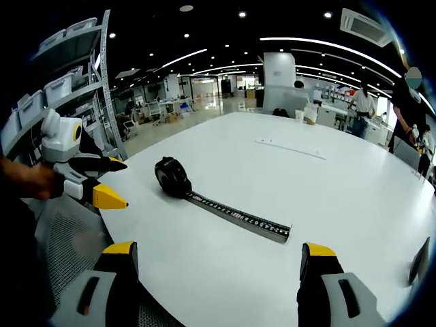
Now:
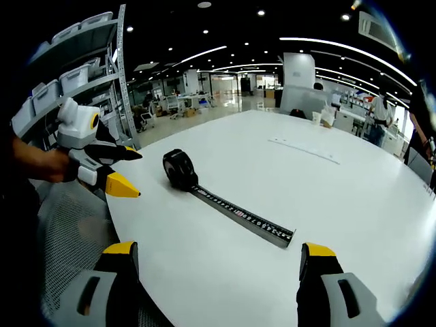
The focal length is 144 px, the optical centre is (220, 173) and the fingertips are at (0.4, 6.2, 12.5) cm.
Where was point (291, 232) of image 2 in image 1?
[288, 228]
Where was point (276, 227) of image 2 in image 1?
[273, 224]
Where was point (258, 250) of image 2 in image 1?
[257, 248]
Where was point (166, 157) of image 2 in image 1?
[158, 166]
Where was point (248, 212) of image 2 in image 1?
[245, 213]
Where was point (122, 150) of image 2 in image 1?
[107, 161]
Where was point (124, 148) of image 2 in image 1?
[108, 159]
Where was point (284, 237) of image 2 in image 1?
[282, 232]
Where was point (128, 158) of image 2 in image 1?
[113, 169]
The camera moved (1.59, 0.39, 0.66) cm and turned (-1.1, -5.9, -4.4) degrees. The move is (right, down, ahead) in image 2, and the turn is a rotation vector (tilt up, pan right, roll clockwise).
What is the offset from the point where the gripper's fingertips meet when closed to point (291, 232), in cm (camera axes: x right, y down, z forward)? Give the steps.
In image 1: (288, 228)
Lens distortion: too large to triangulate
Estimated depth ≈ 19.4 cm
Right of the camera ≈ 11.2 cm
Down from the camera ≈ 9.3 cm
Offset = (right, down, depth) − fingertips = (11.2, 9.3, 19.4) − (0.4, 6.2, 12.5) = (10.8, 3.1, 6.9) cm
Between the fingers? no
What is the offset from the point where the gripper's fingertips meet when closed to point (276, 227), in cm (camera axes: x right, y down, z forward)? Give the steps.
In image 1: (273, 224)
Lens distortion: too large to triangulate
Estimated depth ≈ 20.9 cm
Right of the camera ≈ 9.1 cm
Down from the camera ≈ 8.6 cm
Offset = (right, down, depth) − fingertips = (9.1, 8.6, 20.9) − (0.4, 6.2, 12.5) = (8.7, 2.4, 8.4) cm
Between the fingers? no
